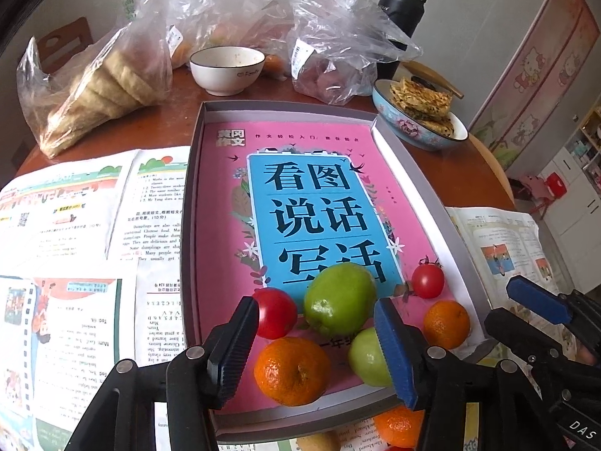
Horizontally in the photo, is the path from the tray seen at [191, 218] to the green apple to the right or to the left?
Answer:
right
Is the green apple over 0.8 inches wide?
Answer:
Yes
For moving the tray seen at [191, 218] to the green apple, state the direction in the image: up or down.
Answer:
down
